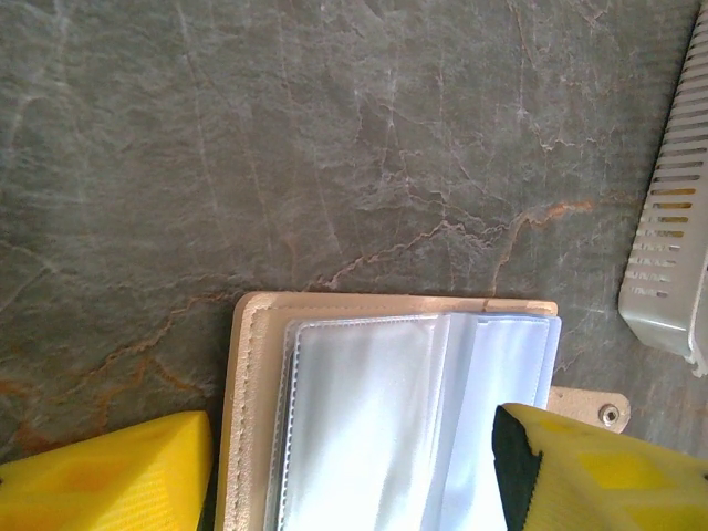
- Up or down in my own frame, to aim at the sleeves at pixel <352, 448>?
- Down
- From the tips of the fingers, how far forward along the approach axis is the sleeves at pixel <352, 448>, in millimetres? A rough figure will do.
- Around 12 millimetres
